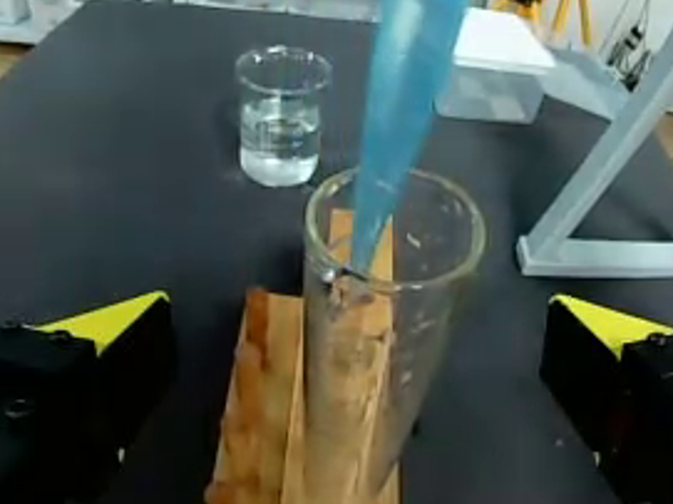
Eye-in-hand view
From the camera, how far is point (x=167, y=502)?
Depth: 8.5 in.
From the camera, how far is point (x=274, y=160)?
Depth: 13.9 in.
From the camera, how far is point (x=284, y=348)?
Depth: 10.6 in.
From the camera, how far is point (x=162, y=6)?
Depth: 22.8 in.
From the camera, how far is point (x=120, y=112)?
Depth: 16.3 in.
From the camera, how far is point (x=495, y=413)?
Depth: 10.4 in.
